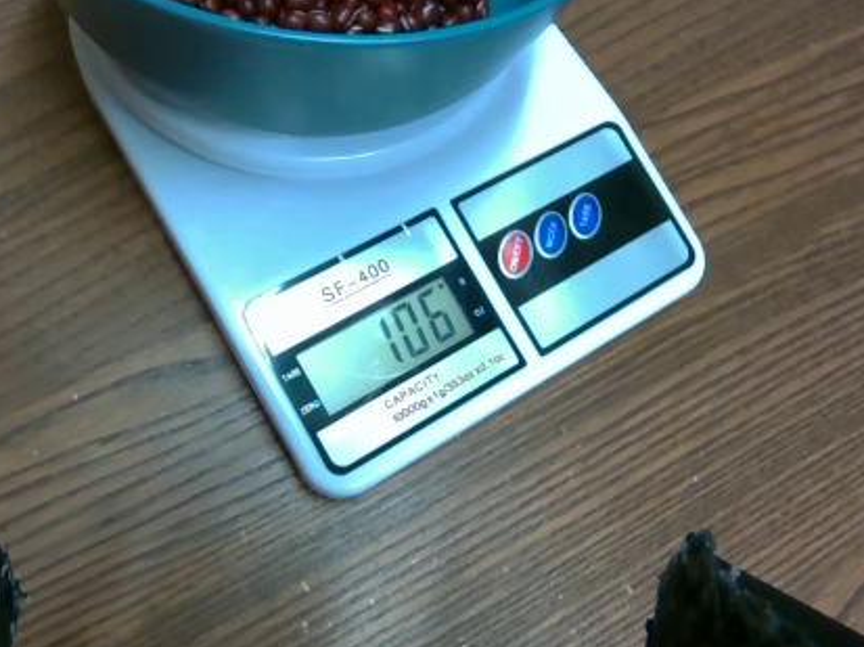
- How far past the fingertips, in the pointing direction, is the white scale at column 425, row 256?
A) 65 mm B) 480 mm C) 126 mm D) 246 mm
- C) 126 mm
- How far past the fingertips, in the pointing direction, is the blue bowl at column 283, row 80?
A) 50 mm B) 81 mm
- B) 81 mm
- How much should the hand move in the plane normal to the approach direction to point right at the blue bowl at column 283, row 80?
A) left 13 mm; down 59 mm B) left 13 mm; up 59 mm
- B) left 13 mm; up 59 mm
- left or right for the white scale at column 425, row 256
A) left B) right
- B) right
